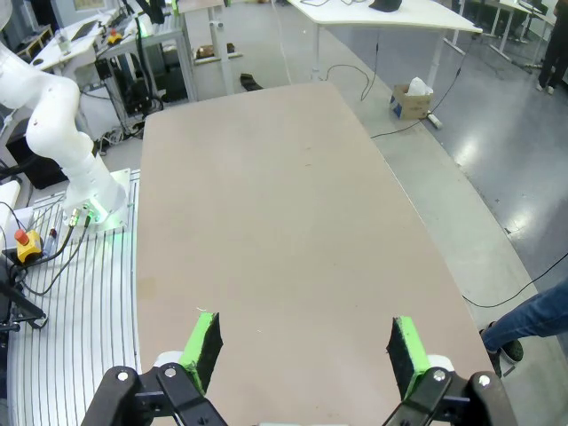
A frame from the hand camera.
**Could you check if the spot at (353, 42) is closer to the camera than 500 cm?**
yes

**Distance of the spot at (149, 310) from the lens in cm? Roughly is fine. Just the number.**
55

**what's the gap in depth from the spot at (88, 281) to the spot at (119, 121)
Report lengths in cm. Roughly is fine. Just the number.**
138

